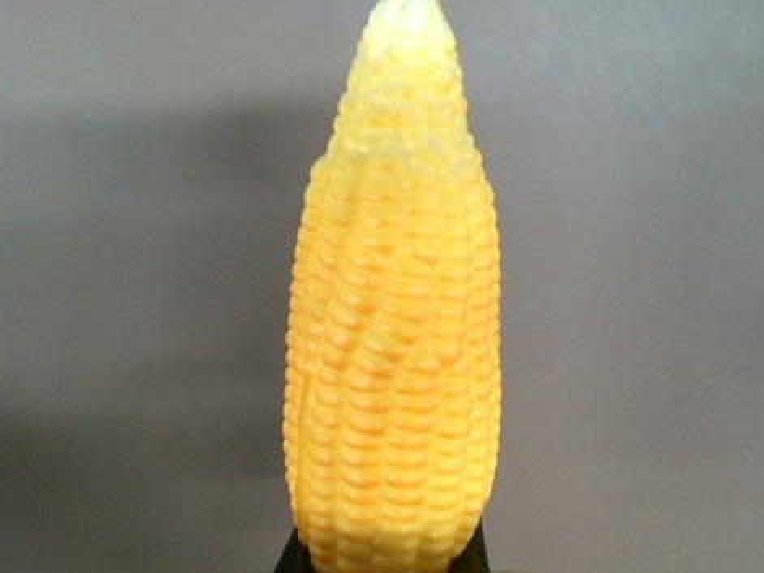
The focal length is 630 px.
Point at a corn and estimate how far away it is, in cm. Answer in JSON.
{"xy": [393, 322], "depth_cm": 11.2}
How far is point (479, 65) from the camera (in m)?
0.259
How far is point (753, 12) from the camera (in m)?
0.252
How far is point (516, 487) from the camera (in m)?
0.328
